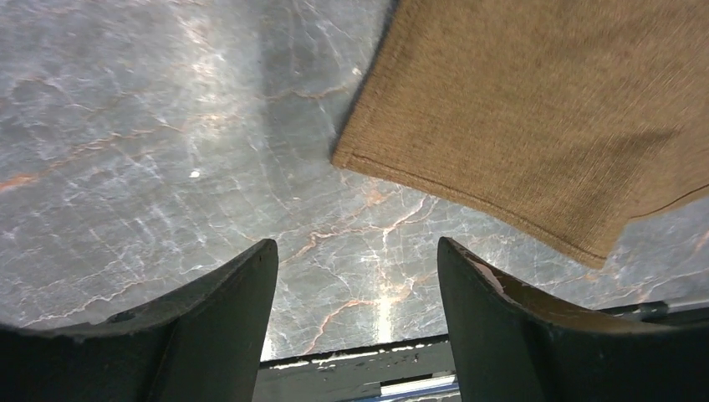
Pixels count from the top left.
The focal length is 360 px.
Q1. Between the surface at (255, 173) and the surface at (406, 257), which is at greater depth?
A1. The surface at (406, 257).

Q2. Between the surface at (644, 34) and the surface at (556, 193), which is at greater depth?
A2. The surface at (556, 193).

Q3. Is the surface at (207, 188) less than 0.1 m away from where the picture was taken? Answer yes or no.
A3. No.

